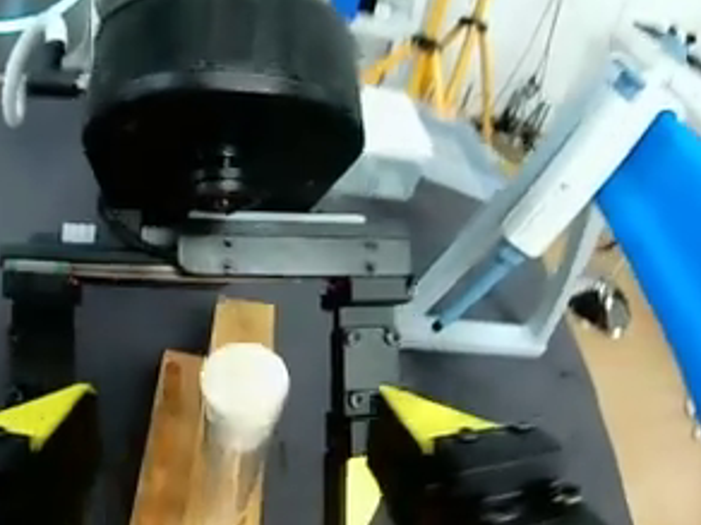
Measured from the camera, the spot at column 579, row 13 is 2.220 m away.
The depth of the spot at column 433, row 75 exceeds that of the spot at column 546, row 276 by 1.173 m.
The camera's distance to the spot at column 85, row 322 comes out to 0.351 m.
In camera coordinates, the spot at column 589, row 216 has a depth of 0.340 m.
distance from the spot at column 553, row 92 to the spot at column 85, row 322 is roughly 2.748 m
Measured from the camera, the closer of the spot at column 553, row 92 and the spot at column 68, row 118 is the spot at column 68, row 118.
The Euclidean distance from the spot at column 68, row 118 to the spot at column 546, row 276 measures 0.585 m.
